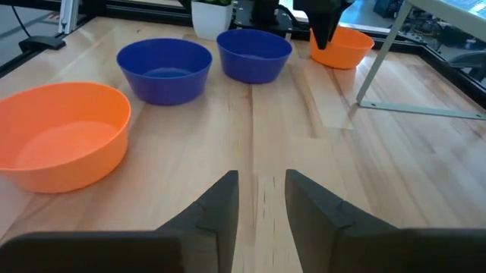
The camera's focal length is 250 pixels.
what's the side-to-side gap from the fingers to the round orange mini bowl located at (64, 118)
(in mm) Left: 197 millimeters.
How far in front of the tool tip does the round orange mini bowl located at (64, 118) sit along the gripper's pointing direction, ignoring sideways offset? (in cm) Approximately 15.2 centimeters.
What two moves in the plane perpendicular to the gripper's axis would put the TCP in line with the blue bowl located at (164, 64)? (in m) Left: 0.128 meters, up: 0.029 meters.
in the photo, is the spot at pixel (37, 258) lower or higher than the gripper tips Lower.
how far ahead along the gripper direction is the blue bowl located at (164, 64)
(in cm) Approximately 29.3 centimeters.
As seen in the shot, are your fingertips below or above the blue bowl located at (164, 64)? Below.
